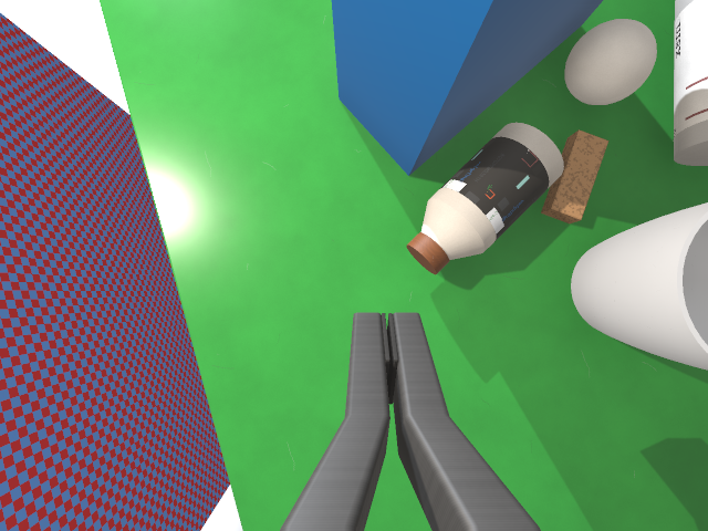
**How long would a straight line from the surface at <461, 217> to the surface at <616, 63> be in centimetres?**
15.3 centimeters

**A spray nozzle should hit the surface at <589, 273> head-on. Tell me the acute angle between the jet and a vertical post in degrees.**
81°

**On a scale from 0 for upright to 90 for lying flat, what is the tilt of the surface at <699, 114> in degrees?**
14°

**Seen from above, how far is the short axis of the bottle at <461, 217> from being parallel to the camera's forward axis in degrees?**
44°

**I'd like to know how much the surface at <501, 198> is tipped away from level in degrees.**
14°

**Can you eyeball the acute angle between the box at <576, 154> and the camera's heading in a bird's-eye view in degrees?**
20°

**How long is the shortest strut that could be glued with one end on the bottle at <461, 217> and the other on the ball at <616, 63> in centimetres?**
6.2 centimeters

